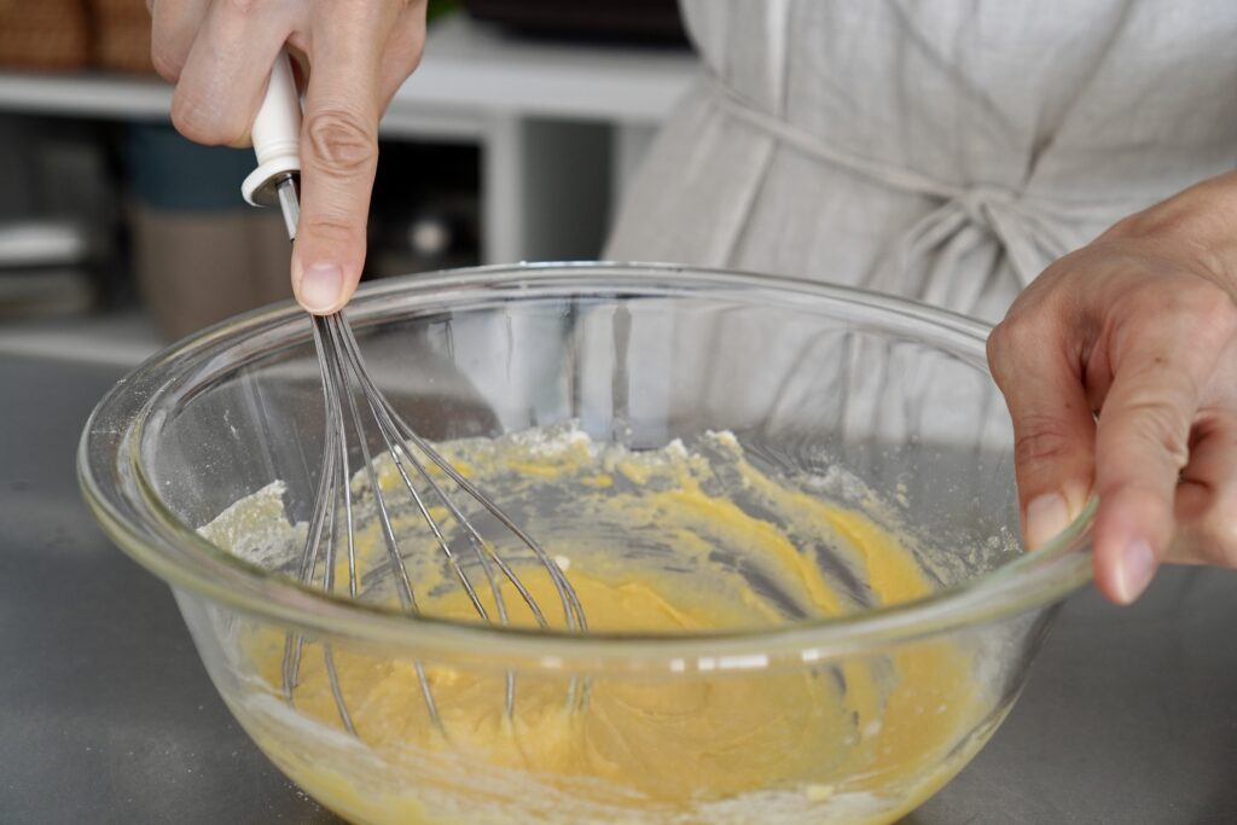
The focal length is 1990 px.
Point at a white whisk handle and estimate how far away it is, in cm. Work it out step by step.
Pixel: (274, 135)
Edges: (262, 205), (288, 53)
Span in the image = √((288 - 262)² + (205 - 53)²) = 154 px
True span ≈ 4.5 cm
Depth = focal length · true span / span in the image = 1990 · 4.5 / 154 = 58.1 cm
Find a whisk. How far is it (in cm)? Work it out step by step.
Pixel: (396, 440)
Edges: (272, 73), (510, 716)
Span in the image = √((510 - 272)² + (716 - 73)²) = 686 px
True span ≈ 19.9 cm
Depth = focal length · true span / span in the image = 1990 · 19.9 / 686 = 57.7 cm
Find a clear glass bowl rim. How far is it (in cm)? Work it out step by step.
Pixel: (538, 648)
Edges: (79, 469), (1087, 544)
Span in the image = √((1087 - 79)² + (544 - 469)²) = 1011 px
True span ≈ 24.4 cm
Depth = focal length · true span / span in the image = 1990 · 24.4 / 1011 = 48.0 cm
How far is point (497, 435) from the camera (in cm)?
66.8
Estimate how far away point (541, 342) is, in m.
0.66
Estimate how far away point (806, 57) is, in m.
0.81
